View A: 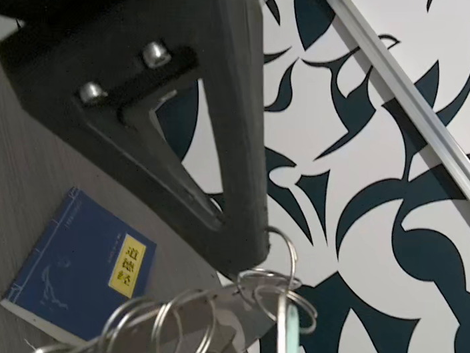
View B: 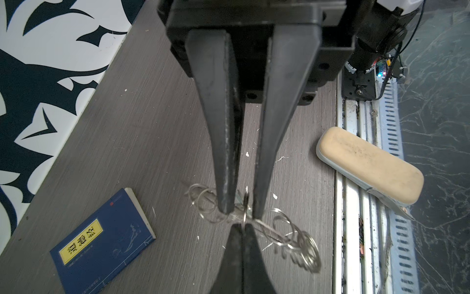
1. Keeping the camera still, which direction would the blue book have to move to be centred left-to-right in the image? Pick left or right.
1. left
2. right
2
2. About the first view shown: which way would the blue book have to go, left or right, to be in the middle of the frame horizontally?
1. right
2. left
1
